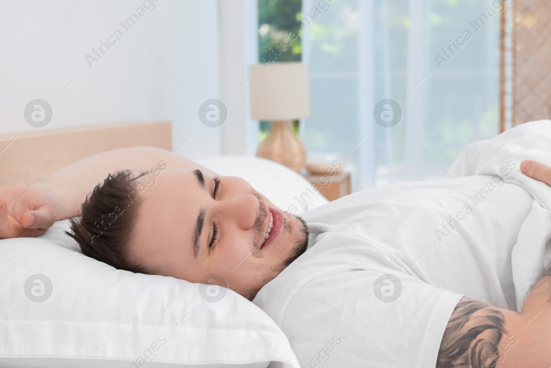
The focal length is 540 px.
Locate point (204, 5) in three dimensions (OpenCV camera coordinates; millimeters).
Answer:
(-398, -1015, 3112)

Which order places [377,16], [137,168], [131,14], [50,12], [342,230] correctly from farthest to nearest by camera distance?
[377,16] → [131,14] → [50,12] → [137,168] → [342,230]

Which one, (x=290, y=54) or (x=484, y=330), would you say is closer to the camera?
(x=484, y=330)

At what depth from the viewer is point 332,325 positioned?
2.54ft

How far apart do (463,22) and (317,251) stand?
2.68 m

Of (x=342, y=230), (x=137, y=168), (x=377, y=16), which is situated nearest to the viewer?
(x=342, y=230)

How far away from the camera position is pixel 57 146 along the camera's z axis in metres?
1.46

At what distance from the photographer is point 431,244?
941 millimetres

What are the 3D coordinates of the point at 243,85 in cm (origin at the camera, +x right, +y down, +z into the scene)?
(-20, -61, 339)

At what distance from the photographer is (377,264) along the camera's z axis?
88 centimetres

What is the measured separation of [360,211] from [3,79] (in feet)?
3.29

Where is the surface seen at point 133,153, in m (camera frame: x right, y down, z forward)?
(-0.36, -0.08, 1.38)

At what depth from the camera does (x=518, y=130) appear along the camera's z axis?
128 cm

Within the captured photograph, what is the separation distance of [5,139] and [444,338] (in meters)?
1.08

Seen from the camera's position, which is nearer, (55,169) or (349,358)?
(349,358)

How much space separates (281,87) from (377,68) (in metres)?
0.91

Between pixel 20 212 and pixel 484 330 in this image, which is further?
pixel 20 212

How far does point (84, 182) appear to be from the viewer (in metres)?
1.21

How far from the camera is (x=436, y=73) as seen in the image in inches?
128

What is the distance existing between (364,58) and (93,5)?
72.5 inches

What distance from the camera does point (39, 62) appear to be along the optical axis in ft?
5.26

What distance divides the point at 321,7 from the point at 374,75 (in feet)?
1.74

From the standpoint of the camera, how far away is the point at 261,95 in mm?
2753
